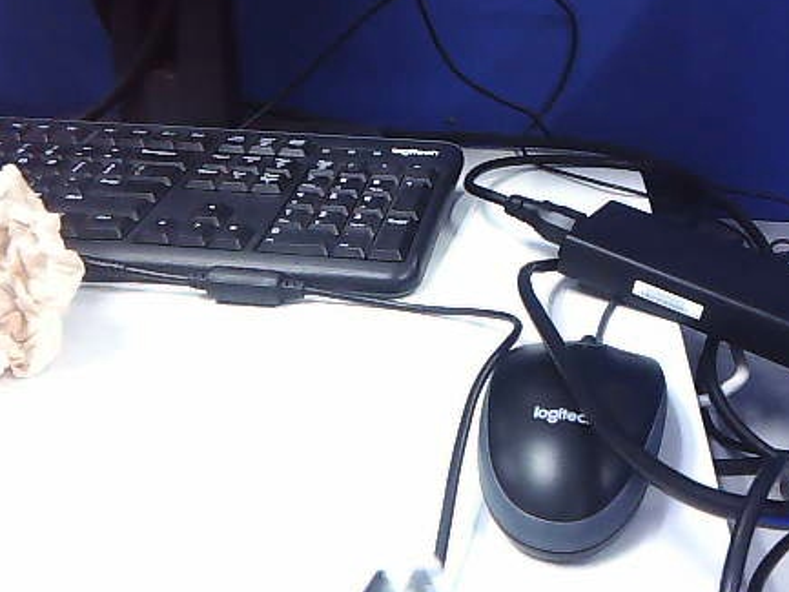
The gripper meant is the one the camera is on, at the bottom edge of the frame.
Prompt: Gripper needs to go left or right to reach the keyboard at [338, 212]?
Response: In this image, the keyboard at [338, 212] sits on the gripper's left.

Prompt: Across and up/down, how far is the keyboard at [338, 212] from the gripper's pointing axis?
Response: Aligning the claw with the keyboard at [338, 212] in the gripper's own frame takes 7.0cm left and 12.5cm down.

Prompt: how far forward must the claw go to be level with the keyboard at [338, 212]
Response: In the pointing direction, the distance still to close between the jaws and the keyboard at [338, 212] is 32.1cm.

